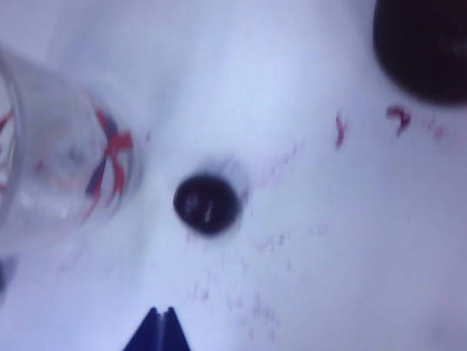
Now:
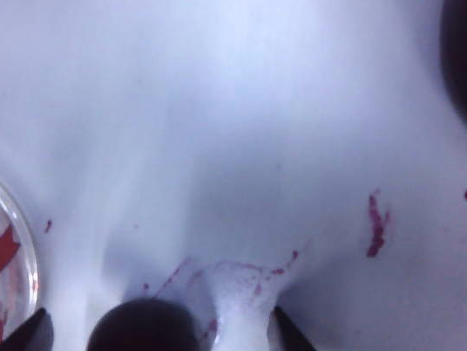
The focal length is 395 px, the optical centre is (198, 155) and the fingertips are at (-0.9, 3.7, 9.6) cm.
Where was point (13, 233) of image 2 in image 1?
[130, 137]
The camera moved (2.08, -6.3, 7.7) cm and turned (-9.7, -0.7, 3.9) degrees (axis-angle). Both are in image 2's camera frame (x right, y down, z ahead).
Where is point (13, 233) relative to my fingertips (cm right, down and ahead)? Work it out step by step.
Same point in image 1: (130, 137)
Lens distortion: small
With the camera's turn undone = (130, 137) rotated by (9.7, 0.7, -3.9) degrees = (130, 74)
Shift in y = 74 − 233 = -159 px
Pixels from centre = 74 − 155 = -81 px
Depth = (focal length × move down − pixels from centre × move ahead) / shift = (395 × (-6.3) − (-81) × 7.7) / (-159) = (-2488.5 − (-623.7)) / (-159) = -1864.8 / (-159) = 11.7 cm
Right of the camera = (x − centre x) × depth / focal length = (13 − 198) × 11.7 / 395 = -5.5 cm
Down from the camera = (y − centre y) × depth / focal length = (233 − 155) × 11.7 / 395 = 2.3 cm
Offset = (right, down, depth) − fingertips = (-5.5, 2.3, 11.7) − (-0.9, 3.7, 9.6) = (-4.6, -1.4, 2.1) cm
Between the fingers? no
